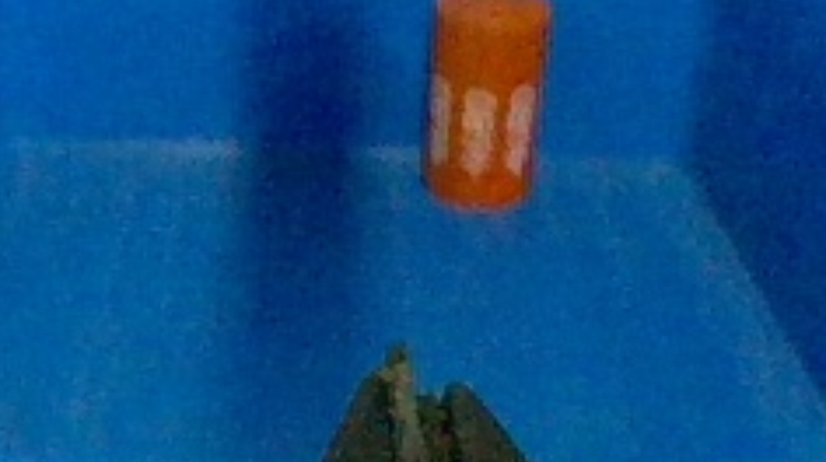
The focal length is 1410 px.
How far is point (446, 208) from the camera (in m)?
0.55
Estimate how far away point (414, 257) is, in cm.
52.3
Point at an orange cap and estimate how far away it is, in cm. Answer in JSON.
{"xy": [491, 29], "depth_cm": 52.2}
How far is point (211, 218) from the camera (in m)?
0.55
